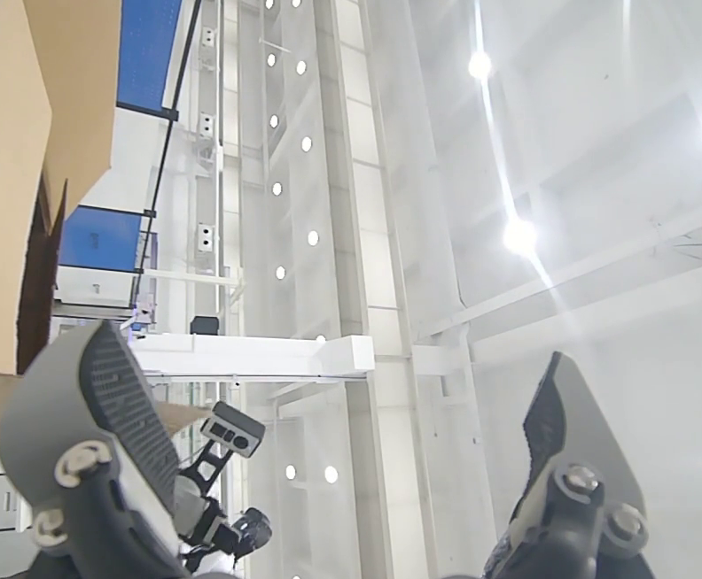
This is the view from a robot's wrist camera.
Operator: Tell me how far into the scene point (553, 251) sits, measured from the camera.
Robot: Looks like 4.684 m.
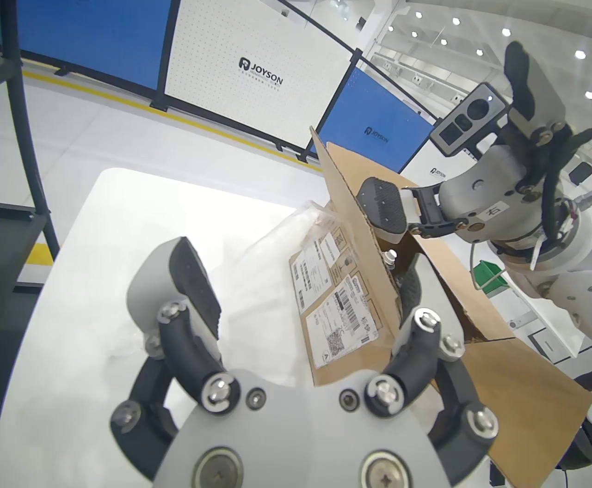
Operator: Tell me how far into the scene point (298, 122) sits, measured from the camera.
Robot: Looks like 2.338 m.
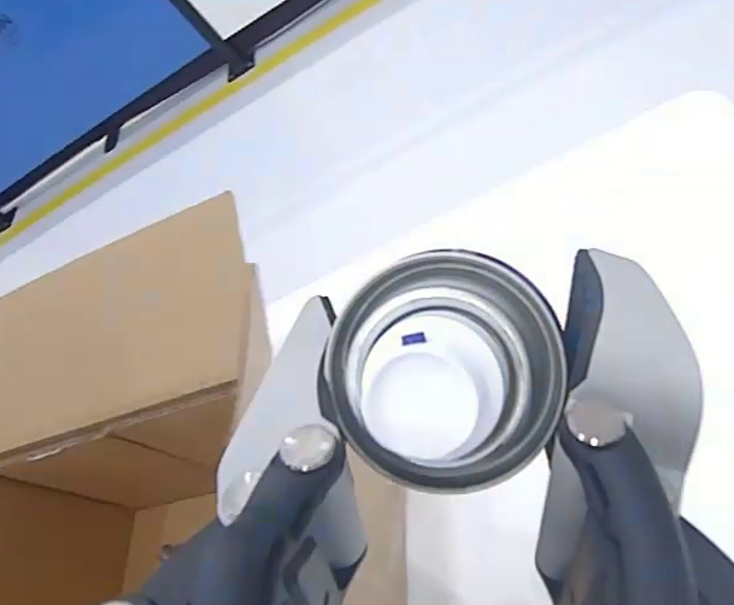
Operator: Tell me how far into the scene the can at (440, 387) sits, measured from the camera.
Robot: Looks like 0.100 m.
